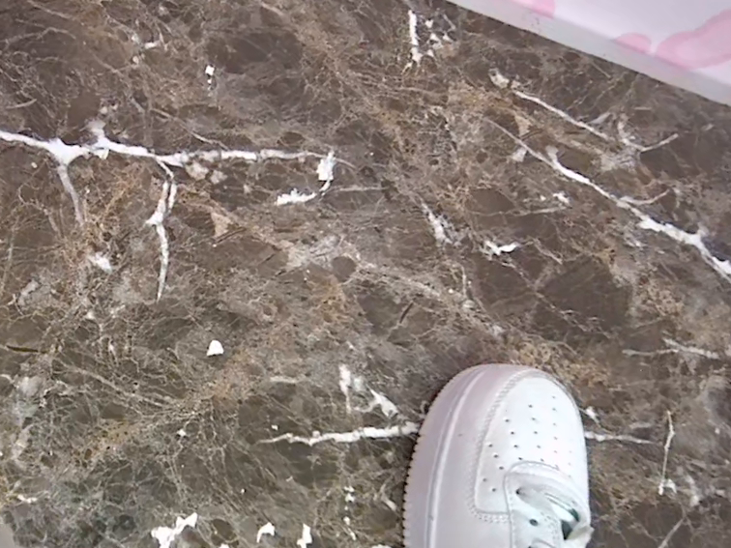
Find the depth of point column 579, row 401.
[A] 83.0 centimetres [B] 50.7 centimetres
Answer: B
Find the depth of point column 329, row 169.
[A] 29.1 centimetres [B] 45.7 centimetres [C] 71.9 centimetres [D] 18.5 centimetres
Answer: B
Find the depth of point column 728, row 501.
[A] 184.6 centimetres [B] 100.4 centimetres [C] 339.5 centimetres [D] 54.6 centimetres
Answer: D
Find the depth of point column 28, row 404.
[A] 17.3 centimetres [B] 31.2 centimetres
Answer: B
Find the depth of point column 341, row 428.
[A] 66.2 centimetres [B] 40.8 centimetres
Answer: B
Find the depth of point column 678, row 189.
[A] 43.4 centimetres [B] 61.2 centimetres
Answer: B
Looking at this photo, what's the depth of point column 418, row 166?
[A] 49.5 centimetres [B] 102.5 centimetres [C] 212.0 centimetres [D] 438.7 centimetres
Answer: A
